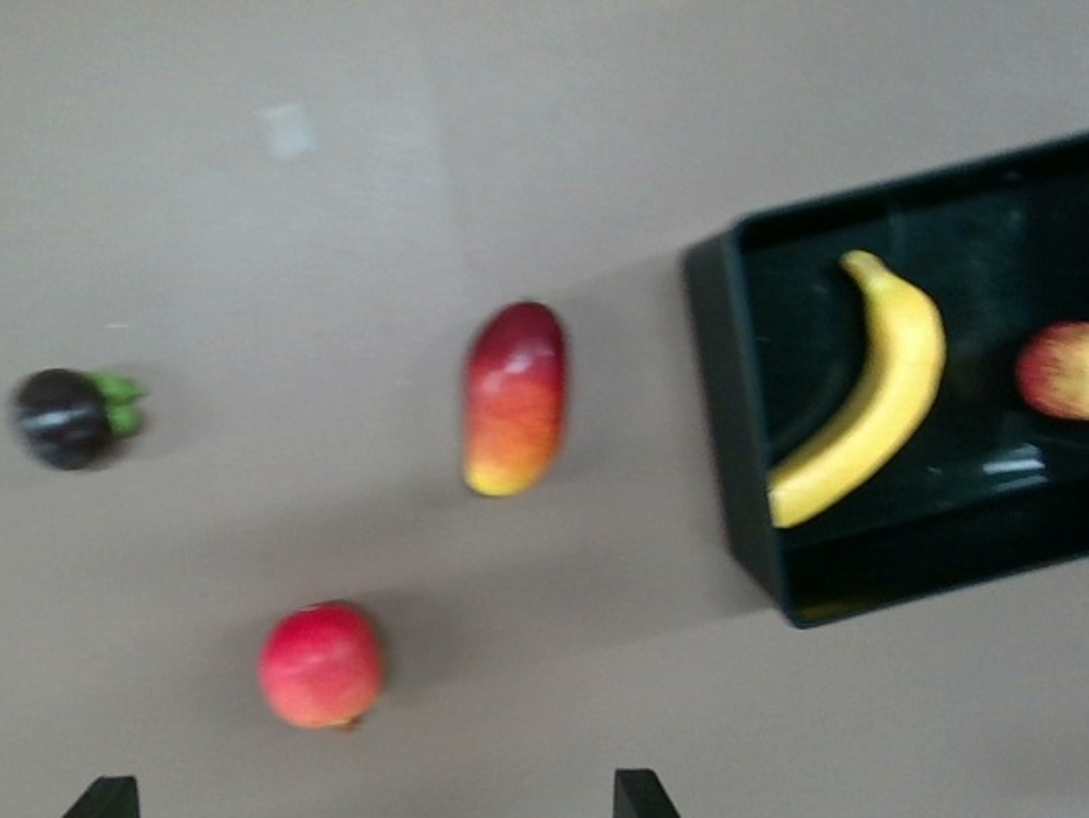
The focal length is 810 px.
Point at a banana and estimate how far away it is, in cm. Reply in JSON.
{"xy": [893, 394], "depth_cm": 50.6}
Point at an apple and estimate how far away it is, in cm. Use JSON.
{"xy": [1054, 359], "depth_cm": 50.7}
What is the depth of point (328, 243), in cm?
50.1
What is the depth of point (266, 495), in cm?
53.5
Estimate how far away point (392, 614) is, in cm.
55.8
